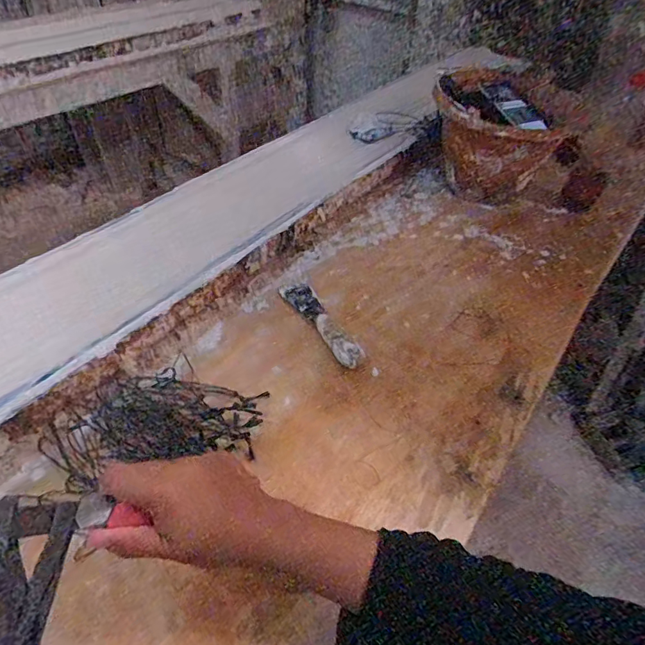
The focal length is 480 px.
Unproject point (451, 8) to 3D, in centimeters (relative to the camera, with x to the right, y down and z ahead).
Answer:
(39.3, -96.1, 146.4)

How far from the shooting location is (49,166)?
212.2cm

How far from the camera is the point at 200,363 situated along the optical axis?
56.7cm

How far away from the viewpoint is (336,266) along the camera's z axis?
722 millimetres

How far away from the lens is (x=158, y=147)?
2216 millimetres

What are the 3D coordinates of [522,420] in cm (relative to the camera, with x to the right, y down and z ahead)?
(22.2, 10.8, 53.1)

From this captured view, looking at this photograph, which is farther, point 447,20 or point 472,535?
point 447,20

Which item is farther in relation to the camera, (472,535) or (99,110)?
(99,110)

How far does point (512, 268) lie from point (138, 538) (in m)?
0.605

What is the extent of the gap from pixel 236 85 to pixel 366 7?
1.988 ft

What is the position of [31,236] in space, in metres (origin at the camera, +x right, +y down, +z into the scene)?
(-1.311, -0.389, 2.161)

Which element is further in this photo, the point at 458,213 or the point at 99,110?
the point at 99,110

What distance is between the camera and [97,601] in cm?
38.6

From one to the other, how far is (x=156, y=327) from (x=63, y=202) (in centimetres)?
198.1

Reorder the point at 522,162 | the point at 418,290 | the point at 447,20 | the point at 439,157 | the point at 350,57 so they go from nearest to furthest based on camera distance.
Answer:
the point at 418,290, the point at 522,162, the point at 439,157, the point at 447,20, the point at 350,57

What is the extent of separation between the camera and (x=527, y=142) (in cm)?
74.6

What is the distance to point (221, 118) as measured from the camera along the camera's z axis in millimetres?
1843

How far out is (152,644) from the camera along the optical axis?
0.366 m

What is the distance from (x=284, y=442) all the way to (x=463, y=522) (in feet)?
0.620

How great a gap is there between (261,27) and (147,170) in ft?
2.748

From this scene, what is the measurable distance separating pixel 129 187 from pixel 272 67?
86.7 cm

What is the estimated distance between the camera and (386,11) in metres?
1.682

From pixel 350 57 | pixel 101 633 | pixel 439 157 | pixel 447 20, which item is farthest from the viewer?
pixel 350 57
